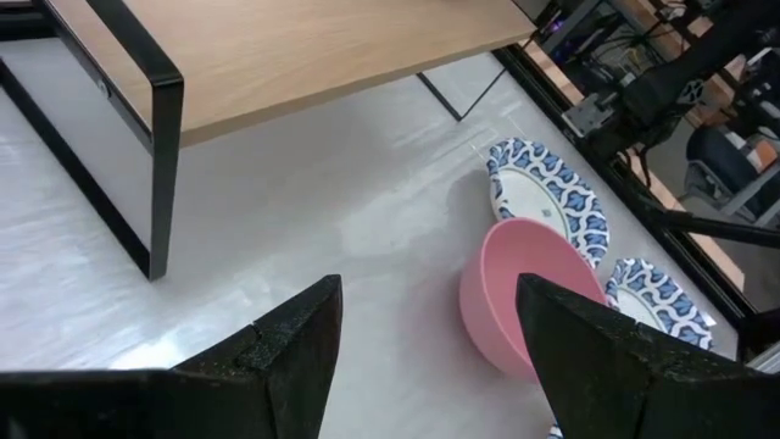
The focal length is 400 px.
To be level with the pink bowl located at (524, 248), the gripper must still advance 26.5 centimetres.
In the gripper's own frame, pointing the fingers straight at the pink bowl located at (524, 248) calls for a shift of 11.9 centimetres right and 10.1 centimetres down.
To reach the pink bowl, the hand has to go right.
